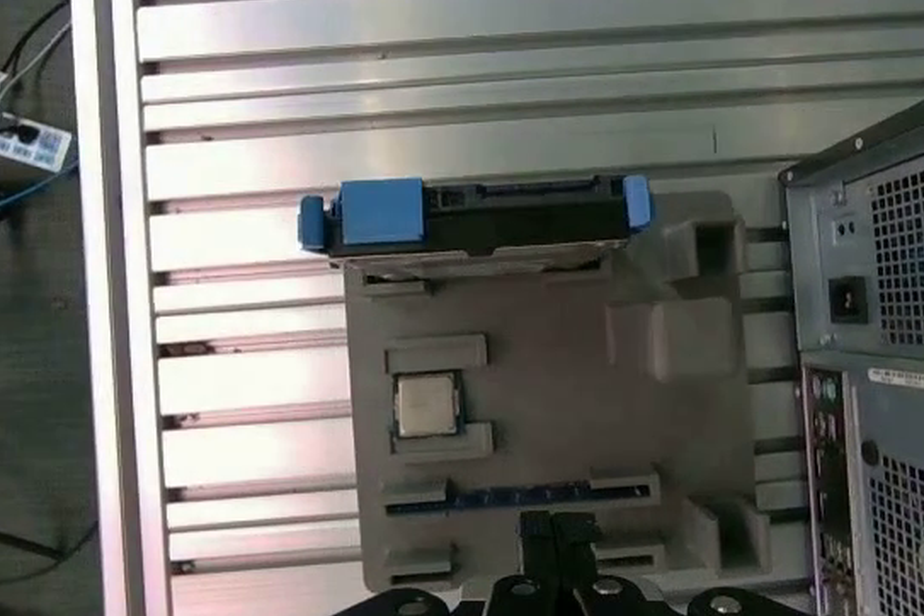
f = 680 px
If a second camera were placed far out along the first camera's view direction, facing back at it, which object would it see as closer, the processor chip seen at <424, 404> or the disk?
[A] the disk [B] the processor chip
B
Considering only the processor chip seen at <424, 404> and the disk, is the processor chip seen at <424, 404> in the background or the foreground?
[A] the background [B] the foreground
A
